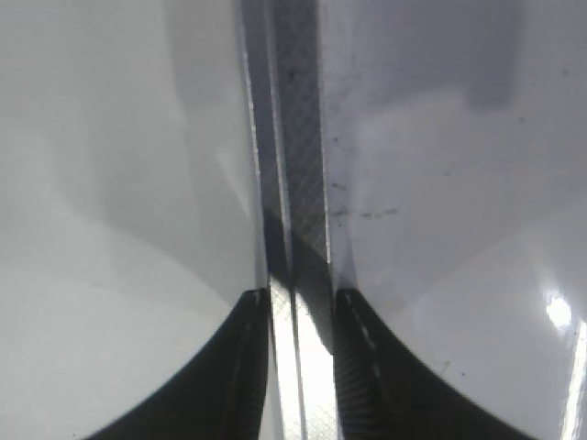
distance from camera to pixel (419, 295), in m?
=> 0.126
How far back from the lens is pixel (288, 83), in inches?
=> 4.1
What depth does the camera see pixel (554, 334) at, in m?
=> 0.135
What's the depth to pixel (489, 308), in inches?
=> 5.1
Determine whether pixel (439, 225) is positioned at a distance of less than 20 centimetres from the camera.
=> Yes.
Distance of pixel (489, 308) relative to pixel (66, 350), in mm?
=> 119
